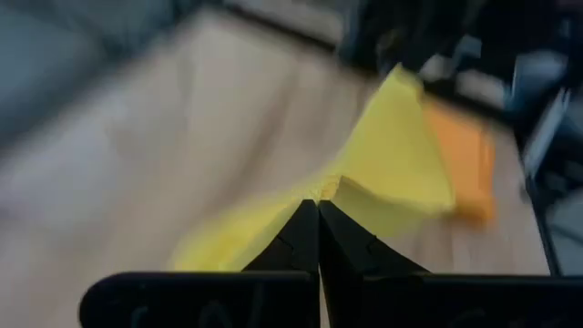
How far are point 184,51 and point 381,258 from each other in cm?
55.7

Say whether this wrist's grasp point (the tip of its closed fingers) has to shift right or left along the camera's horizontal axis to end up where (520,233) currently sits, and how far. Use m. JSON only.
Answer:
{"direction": "right", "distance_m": 0.337}

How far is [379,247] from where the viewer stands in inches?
2.75

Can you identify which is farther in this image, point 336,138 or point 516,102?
point 516,102

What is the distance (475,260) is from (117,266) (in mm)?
439

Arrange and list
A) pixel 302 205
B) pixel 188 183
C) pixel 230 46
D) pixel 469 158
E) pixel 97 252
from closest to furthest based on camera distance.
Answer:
pixel 302 205 < pixel 97 252 < pixel 188 183 < pixel 469 158 < pixel 230 46

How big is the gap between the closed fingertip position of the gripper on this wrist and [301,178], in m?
0.306

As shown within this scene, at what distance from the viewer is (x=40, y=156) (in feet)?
1.140

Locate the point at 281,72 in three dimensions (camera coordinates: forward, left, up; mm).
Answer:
(551, 23, 176)

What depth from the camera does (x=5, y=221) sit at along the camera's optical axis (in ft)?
0.977

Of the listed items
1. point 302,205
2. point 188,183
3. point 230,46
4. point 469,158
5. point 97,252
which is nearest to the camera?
point 302,205

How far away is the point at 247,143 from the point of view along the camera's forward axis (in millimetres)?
430

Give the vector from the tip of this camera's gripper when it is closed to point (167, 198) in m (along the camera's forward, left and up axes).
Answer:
(0.243, 0.162, -0.019)

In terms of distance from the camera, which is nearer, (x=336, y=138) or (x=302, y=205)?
(x=302, y=205)

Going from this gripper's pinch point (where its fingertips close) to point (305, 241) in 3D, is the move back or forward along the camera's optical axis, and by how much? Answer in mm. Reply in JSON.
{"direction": "back", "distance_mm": 38}

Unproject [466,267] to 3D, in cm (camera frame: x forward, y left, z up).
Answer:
(39.0, -23.0, -13.4)

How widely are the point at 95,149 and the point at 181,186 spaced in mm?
120

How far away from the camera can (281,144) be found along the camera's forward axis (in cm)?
44.3

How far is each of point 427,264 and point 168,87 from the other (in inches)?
17.92

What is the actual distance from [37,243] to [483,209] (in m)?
0.552

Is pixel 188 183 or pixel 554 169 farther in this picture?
pixel 554 169

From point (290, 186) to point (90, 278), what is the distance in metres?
0.241

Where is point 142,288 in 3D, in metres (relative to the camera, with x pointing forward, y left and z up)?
(0.034, 0.018, -0.014)

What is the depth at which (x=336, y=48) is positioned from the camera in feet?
2.124

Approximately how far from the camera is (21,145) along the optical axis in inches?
13.82

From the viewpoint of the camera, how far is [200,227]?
1.116 ft

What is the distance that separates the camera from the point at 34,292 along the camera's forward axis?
0.879ft
